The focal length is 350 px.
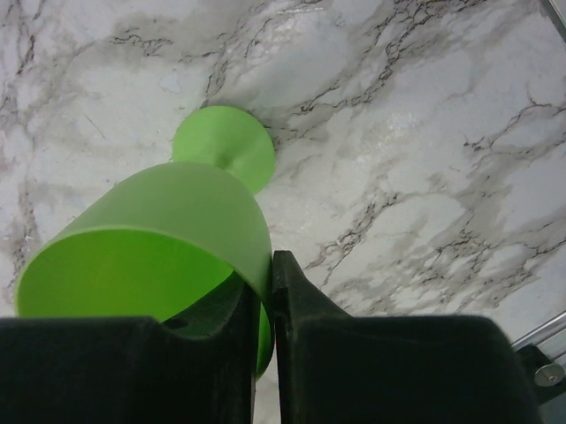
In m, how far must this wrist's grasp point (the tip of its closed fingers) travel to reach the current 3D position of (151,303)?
0.055

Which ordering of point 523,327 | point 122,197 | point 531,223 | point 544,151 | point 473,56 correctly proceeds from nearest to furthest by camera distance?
point 122,197 → point 473,56 → point 544,151 → point 531,223 → point 523,327

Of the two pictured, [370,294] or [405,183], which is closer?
[405,183]

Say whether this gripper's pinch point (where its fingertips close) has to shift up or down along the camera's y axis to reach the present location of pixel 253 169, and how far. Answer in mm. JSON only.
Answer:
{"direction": "up", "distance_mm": 52}

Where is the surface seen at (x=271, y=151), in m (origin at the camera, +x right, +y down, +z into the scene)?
(-0.010, -0.047, 0.263)

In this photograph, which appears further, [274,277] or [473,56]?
[473,56]

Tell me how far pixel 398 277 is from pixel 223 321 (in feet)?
0.865

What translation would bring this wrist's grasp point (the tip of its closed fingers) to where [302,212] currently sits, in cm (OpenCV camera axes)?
(2.2, -1.9, 13.7)

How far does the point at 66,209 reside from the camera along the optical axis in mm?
286

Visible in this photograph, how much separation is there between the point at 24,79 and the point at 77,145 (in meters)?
0.055

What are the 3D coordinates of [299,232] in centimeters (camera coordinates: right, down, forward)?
(1.2, 1.6, 29.3)

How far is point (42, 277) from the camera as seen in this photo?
0.360 feet

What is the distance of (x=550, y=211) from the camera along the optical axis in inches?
11.24

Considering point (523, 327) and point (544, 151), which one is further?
point (523, 327)

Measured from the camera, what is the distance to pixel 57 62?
24.3cm

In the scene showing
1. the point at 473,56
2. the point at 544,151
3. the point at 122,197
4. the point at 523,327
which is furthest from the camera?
the point at 523,327

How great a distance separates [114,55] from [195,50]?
5.8 centimetres

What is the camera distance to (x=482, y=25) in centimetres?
23.4

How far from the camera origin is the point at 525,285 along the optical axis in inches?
12.35

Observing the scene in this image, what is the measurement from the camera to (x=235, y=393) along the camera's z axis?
0.081 metres

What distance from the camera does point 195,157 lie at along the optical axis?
0.850 ft

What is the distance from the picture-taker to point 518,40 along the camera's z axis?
237 millimetres

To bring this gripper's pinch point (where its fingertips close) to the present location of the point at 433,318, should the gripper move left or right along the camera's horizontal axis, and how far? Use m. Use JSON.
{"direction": "right", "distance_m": 0.022}

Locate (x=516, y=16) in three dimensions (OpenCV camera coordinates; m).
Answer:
(0.156, -0.133, 0.232)

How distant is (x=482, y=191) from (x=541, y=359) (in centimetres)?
19.6

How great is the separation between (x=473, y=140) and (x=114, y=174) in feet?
0.920

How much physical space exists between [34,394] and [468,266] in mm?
333
